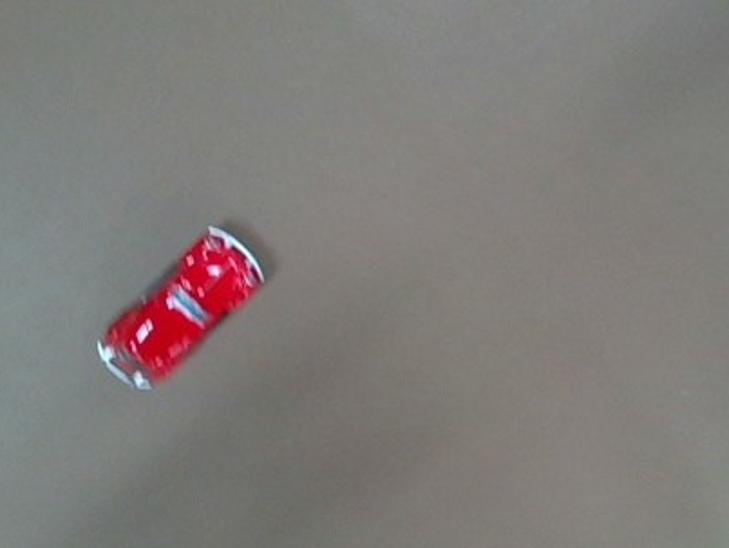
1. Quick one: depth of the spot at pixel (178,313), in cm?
43.8
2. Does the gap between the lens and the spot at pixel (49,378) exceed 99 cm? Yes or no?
No.
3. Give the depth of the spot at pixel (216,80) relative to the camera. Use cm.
42.8
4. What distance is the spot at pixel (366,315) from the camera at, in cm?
47.0
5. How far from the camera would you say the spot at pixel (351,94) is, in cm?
43.0
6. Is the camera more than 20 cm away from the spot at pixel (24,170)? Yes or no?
Yes.
